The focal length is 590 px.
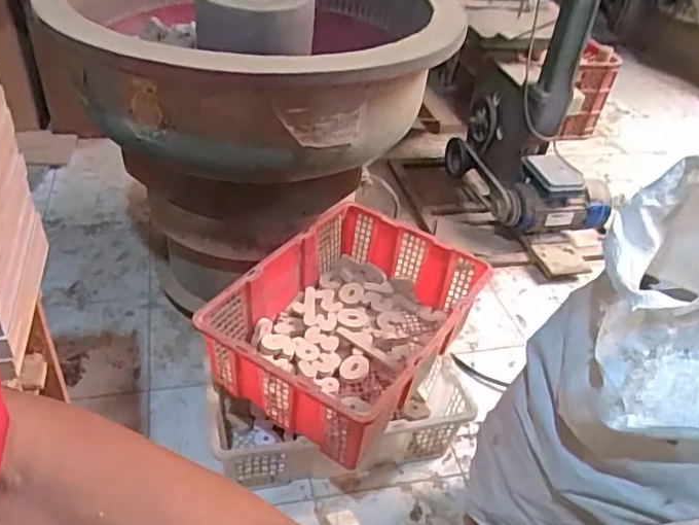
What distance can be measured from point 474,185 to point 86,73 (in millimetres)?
1276

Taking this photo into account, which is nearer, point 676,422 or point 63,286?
point 676,422

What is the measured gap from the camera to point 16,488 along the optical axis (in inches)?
9.83

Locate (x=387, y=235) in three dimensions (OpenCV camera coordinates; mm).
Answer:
(77, -57, 1244)

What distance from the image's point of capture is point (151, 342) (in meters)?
1.362

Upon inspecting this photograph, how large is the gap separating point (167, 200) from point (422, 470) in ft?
2.440

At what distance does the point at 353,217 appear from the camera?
1278mm

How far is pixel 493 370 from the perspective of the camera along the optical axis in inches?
55.68

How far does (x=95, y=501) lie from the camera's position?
250 millimetres

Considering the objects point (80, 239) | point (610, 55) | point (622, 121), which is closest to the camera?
point (80, 239)

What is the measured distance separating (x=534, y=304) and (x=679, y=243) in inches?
29.14

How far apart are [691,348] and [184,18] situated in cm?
125.4

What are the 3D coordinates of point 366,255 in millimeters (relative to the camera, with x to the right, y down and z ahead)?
(36, -15, 1306)

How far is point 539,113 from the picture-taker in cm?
156.9

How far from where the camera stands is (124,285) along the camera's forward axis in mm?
1540

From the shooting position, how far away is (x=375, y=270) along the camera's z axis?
4.219 ft

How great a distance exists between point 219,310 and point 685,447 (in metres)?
0.713

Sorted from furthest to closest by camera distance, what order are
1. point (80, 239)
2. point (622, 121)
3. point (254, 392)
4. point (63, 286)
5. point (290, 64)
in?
point (622, 121), point (80, 239), point (63, 286), point (254, 392), point (290, 64)

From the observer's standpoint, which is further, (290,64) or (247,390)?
(247,390)

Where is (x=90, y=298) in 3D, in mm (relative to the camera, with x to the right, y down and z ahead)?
(-656, 90, 1476)

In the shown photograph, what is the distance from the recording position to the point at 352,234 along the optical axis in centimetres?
131.0

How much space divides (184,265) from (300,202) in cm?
36.5

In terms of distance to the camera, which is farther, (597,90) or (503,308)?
(597,90)
